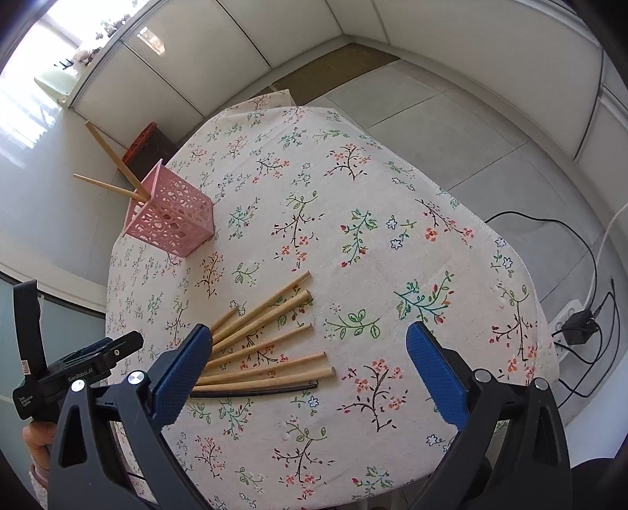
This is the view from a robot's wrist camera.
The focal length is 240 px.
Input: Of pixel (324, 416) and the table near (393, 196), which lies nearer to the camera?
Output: pixel (324, 416)
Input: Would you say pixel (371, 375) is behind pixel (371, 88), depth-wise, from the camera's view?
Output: No.
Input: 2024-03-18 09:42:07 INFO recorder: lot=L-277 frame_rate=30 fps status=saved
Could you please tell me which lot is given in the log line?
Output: Lot L-277
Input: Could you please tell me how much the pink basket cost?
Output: I'm sorry, but the photo doesn't show what the basket cost, so I can't tell.
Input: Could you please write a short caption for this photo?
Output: A robotic gripper reaches over a table covered with a floral cloth, with several thin sticks and a pink basket on it.
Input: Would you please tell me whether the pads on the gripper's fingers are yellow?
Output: No, the pads on the gripper's fingers are blue.
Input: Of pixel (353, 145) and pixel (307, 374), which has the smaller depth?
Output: pixel (307, 374)
